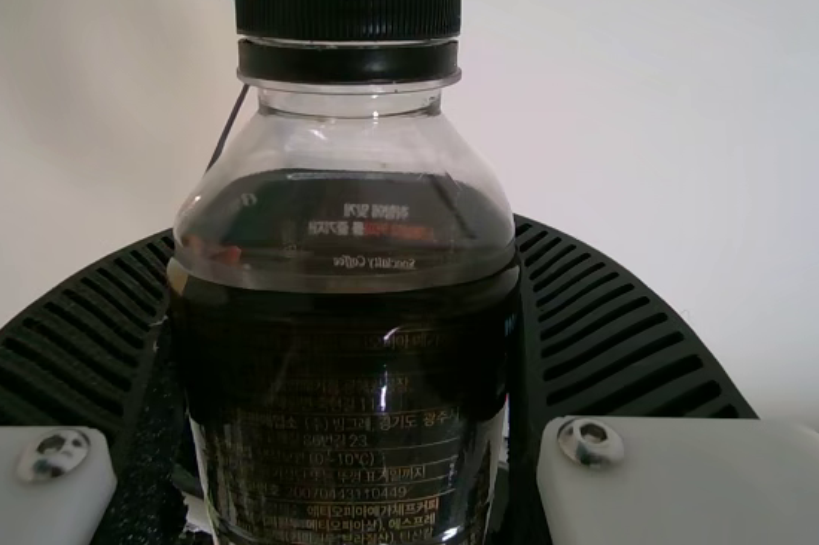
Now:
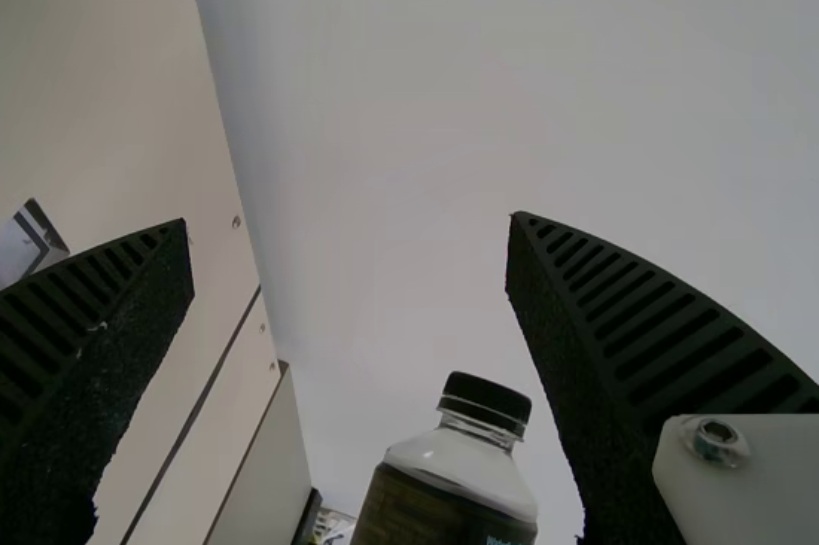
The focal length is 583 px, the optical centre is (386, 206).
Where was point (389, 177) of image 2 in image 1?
out of view
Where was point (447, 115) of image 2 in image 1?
out of view
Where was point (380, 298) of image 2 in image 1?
hidden
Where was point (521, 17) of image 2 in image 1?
out of view
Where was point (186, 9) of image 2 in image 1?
out of view
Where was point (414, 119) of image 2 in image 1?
out of view
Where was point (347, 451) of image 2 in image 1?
hidden
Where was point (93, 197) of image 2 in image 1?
out of view
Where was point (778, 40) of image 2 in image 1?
out of view
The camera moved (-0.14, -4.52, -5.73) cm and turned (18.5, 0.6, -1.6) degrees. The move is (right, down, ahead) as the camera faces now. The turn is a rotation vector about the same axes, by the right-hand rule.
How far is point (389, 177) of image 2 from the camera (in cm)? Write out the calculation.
In image 1: out of view, so can't triangulate
Depth by eye ≈ 59.8 cm
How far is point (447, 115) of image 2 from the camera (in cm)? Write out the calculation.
In image 1: out of view, so can't triangulate
Depth by eye ≈ 51.9 cm
